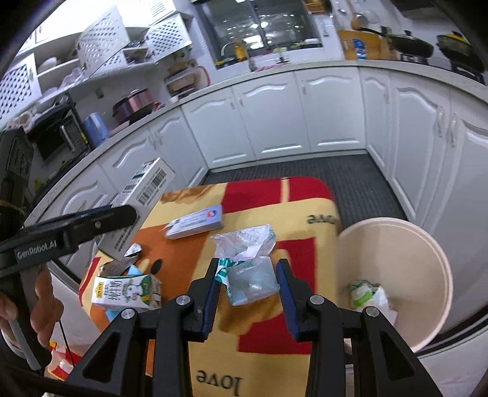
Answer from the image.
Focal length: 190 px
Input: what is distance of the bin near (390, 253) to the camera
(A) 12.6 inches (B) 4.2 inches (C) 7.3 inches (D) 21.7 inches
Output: (A) 12.6 inches
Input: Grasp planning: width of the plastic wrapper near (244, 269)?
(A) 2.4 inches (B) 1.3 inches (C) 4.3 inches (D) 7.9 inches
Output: (B) 1.3 inches
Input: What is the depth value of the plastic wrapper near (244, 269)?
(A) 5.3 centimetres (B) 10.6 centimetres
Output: (B) 10.6 centimetres
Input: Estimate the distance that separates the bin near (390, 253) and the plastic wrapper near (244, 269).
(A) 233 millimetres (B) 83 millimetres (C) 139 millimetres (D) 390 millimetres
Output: (D) 390 millimetres
